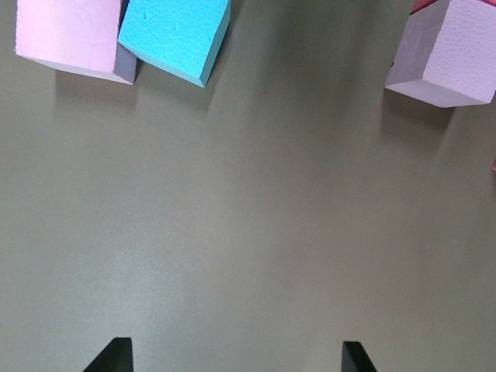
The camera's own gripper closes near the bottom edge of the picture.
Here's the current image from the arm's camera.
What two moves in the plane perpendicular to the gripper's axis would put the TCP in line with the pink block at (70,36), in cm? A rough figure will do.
Aligning the claw with the pink block at (70,36) in the gripper frame takes 12 centimetres left and 18 centimetres up.

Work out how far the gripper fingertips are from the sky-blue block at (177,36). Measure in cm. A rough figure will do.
21 centimetres.

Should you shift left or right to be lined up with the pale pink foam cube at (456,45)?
Right, I think.

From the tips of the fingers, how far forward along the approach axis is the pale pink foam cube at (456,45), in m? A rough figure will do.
0.10 metres or so.

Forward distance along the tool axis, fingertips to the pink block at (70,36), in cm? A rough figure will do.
Around 8 centimetres to go.

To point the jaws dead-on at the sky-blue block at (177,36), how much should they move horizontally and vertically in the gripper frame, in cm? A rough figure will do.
To line the gripper up with the sky-blue block at (177,36) in its own frame, it should move 5 centimetres left and 18 centimetres up.

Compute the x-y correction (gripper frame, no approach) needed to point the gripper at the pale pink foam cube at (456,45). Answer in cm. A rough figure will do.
Move the gripper 15 centimetres right and 18 centimetres up.

